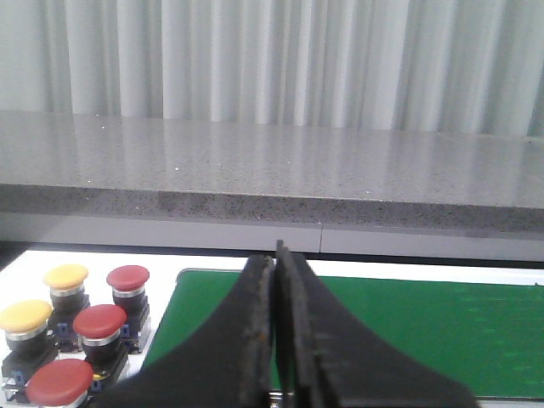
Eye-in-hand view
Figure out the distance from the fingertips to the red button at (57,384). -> 0.23 m
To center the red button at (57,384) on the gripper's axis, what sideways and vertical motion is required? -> 0.14 m to the left, 0.14 m down
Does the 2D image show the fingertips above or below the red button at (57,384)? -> above
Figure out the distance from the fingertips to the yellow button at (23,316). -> 0.30 m
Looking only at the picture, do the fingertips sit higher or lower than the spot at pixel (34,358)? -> higher
